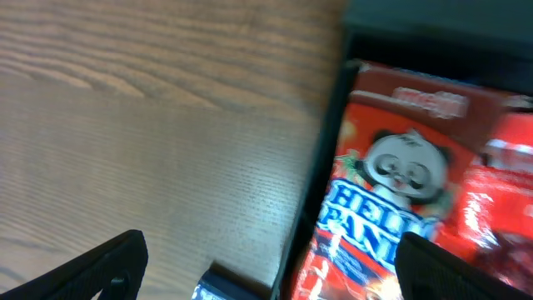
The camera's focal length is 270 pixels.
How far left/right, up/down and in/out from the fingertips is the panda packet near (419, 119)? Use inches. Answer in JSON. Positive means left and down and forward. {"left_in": -2.6, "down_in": -1.3, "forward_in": 1.6}
